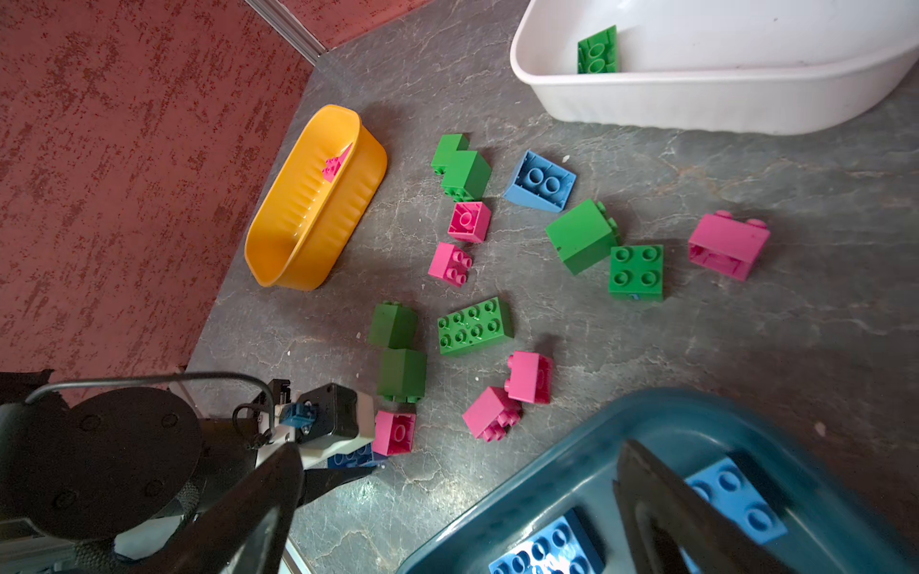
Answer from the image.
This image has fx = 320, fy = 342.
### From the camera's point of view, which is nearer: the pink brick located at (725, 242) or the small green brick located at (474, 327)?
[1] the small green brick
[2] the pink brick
[2]

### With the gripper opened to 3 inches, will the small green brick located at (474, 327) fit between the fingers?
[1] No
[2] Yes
[2]

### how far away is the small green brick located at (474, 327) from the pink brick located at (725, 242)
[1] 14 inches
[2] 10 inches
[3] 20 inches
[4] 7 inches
[4]

